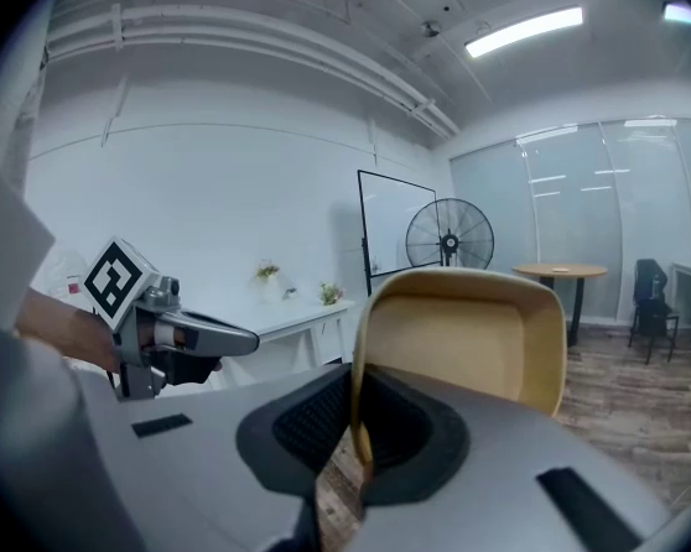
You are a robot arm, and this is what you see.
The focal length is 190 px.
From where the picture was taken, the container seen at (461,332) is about 0.14 metres away.
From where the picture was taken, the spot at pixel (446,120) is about 1.94 metres away.
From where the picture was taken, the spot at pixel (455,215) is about 1.47 metres away.
